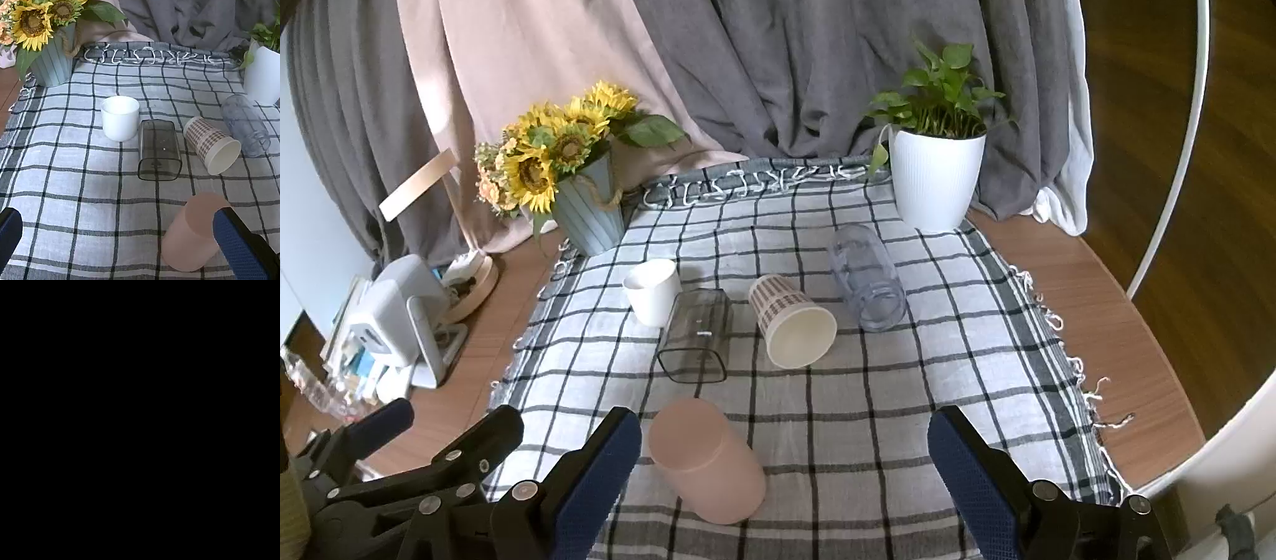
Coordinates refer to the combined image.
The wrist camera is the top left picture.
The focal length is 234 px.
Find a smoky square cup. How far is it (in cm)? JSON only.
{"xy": [158, 150], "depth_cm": 34.4}
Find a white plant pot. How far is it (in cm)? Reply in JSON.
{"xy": [270, 67], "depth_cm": 43.5}
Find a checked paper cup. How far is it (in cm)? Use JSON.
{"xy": [211, 144], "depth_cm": 34.6}
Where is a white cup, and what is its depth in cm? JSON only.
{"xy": [120, 118], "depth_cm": 38.1}
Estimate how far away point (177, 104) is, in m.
0.50
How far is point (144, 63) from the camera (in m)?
0.63
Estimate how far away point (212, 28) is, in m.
0.53
